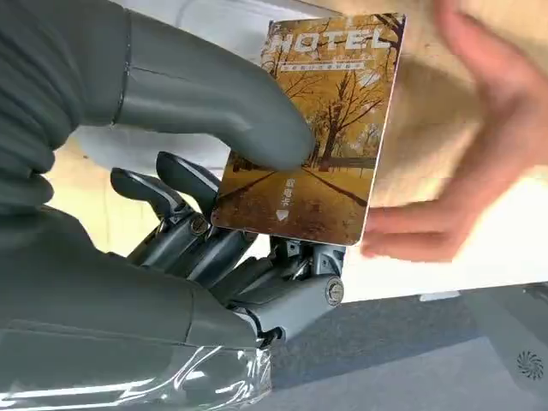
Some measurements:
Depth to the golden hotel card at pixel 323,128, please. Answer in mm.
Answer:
about 119 mm
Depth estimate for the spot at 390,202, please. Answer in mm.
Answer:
about 249 mm
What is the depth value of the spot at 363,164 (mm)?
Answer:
about 110 mm
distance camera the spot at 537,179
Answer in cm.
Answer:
about 30.1 cm
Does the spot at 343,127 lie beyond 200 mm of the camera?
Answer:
no
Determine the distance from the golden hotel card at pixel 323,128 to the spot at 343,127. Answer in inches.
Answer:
about 0.3 in
